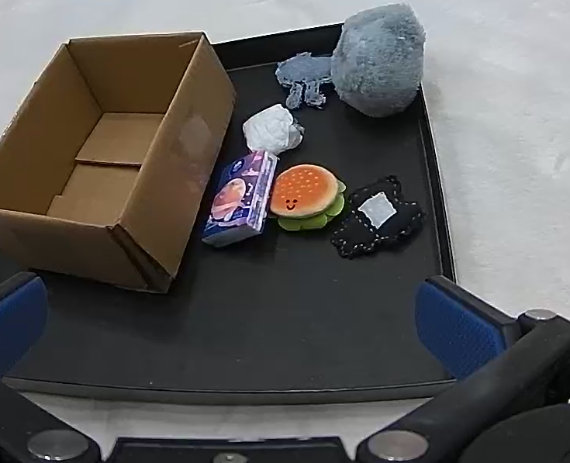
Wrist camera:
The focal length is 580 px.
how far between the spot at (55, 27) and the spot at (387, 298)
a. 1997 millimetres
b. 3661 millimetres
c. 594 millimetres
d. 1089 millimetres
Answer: c.
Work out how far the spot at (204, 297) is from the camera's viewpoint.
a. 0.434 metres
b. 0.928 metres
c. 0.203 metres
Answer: a.
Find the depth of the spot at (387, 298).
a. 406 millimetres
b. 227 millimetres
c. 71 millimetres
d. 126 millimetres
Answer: a.
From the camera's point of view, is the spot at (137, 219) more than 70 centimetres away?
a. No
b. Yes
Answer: a.
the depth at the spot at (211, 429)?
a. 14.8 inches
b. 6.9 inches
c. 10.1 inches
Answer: a.
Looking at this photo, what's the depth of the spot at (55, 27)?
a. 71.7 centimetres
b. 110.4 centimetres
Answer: a.
